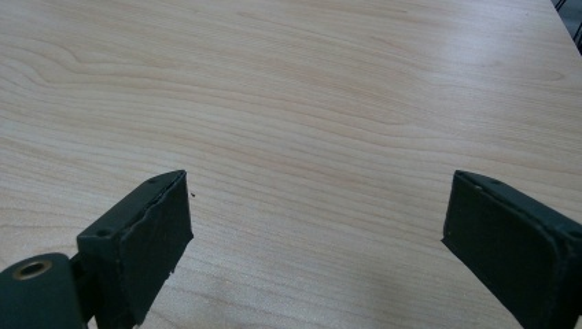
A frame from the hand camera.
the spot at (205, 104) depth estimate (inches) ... 7.0
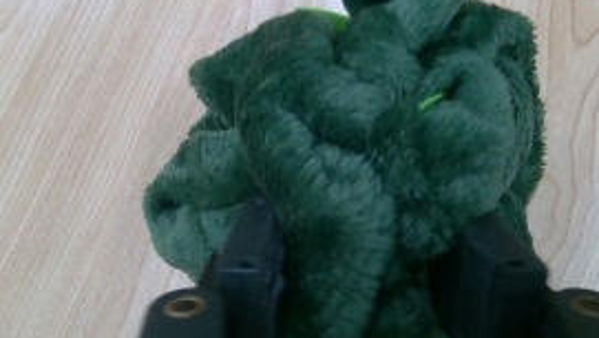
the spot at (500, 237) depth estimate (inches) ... 3.1
